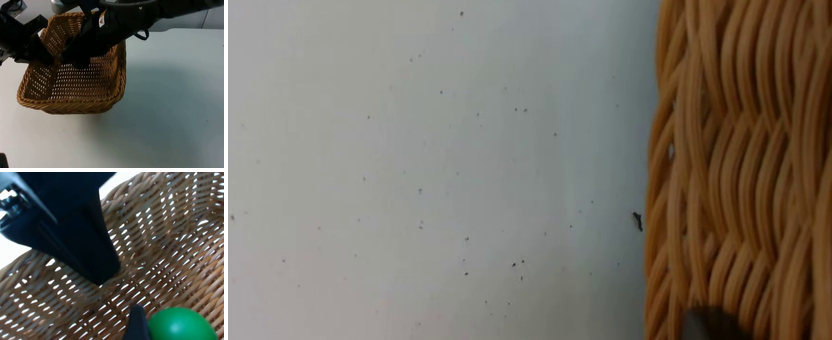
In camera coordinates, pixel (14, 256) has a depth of 26.3 centimeters.
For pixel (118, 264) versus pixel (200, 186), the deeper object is pixel (200, 186).
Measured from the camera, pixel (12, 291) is 14.5 centimeters away.
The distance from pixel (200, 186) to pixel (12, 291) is 17.7 centimeters.
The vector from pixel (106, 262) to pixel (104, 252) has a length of 0.9 centimeters.
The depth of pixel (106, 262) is 14.3 centimeters.
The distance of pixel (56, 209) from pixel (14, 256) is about 19.7 centimeters.
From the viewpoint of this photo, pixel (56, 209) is 9.1 centimeters away.
